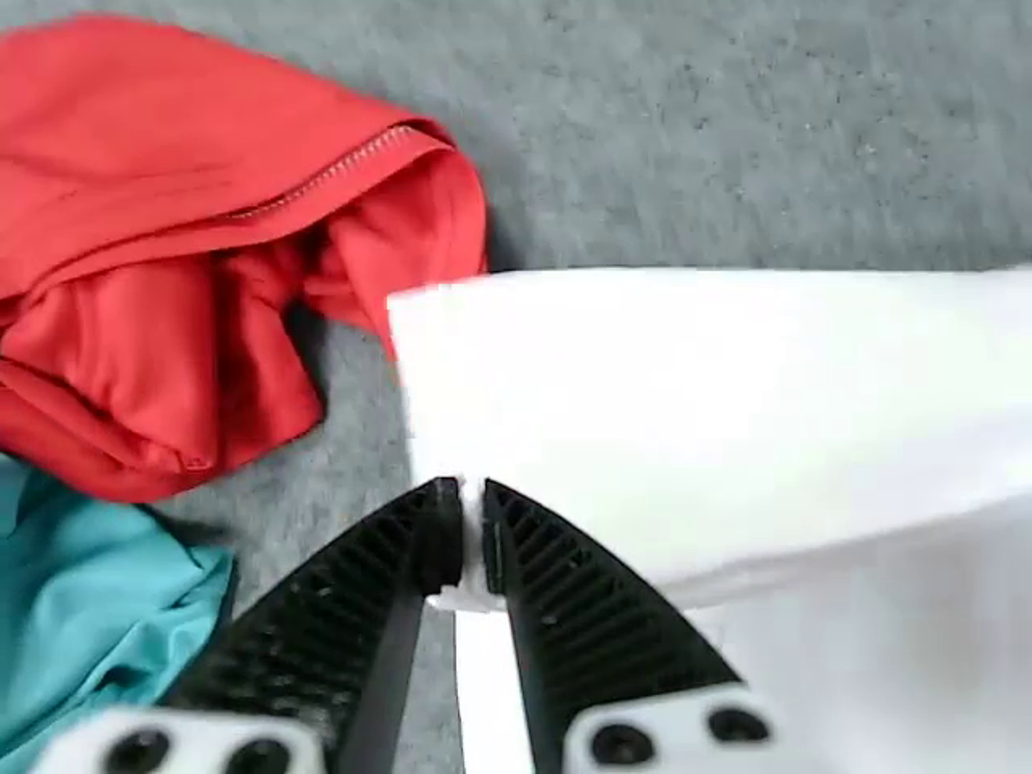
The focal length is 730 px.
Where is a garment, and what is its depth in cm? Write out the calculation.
Pixel: (195, 186)
Opposite edges: (242, 50), (242, 463)
Apparent span = 463 − 50 = 413 px
True span ≈ 14.1 cm
Distance from the camera = focal length × true span / apparent span = 730 × 14.1 / 413 = 24.9 cm
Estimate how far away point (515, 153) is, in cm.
24.9
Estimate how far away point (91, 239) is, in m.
0.231
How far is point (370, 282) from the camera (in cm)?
24.0
